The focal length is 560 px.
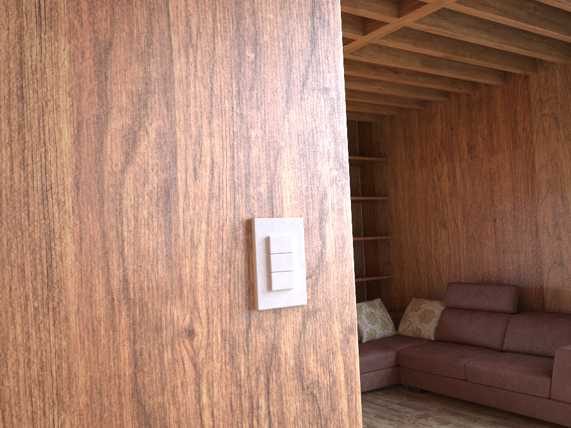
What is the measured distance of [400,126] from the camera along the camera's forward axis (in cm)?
531

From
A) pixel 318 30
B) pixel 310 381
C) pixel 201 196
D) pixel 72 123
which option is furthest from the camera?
pixel 318 30

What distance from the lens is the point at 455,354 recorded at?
3.88m

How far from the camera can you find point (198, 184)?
736 millimetres

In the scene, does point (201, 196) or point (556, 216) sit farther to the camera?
point (556, 216)

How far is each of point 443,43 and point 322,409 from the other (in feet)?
10.6

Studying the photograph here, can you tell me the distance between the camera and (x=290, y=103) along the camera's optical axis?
82 cm

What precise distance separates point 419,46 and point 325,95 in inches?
112

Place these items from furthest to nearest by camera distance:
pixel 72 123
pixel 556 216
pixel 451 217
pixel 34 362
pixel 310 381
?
pixel 451 217, pixel 556 216, pixel 310 381, pixel 72 123, pixel 34 362

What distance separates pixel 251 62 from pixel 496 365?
3277mm

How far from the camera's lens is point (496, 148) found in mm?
4402

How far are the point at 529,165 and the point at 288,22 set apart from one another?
12.5 feet

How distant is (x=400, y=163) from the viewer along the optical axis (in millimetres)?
5310

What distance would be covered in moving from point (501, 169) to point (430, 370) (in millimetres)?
1649

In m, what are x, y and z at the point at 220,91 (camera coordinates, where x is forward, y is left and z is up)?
(0.76, 0.09, 0.17)

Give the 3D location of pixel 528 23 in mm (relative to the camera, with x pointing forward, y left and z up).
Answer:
(3133, -1362, 1065)

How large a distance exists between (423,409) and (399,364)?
54cm

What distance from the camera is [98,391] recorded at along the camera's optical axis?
65cm

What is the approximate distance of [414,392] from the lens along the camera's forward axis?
4.12 metres

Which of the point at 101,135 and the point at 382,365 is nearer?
the point at 101,135

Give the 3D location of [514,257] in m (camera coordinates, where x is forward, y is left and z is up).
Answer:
(4.28, -1.75, -0.34)

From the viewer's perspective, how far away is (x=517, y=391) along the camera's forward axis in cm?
337
